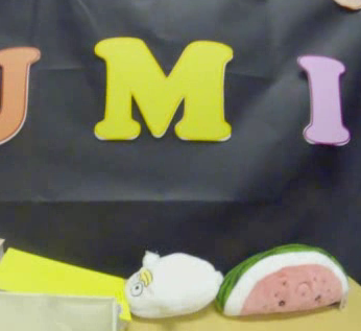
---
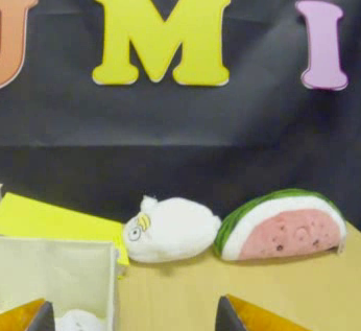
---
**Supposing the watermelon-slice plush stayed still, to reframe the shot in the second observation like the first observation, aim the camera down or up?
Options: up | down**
up

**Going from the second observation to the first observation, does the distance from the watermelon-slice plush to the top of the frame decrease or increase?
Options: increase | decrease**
increase

